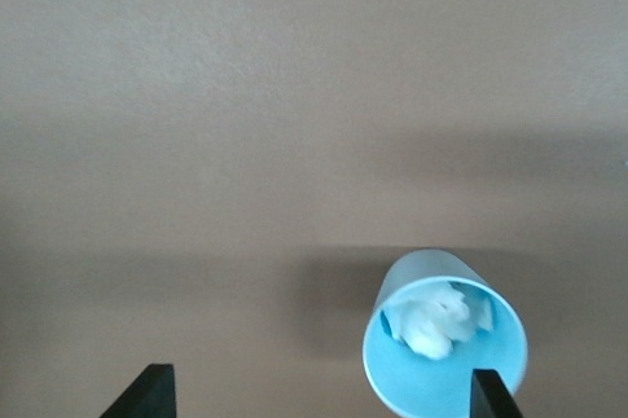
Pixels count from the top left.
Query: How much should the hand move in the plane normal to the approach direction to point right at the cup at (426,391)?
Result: 49 millimetres to the right; 46 millimetres down
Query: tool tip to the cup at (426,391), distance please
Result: 121 millimetres
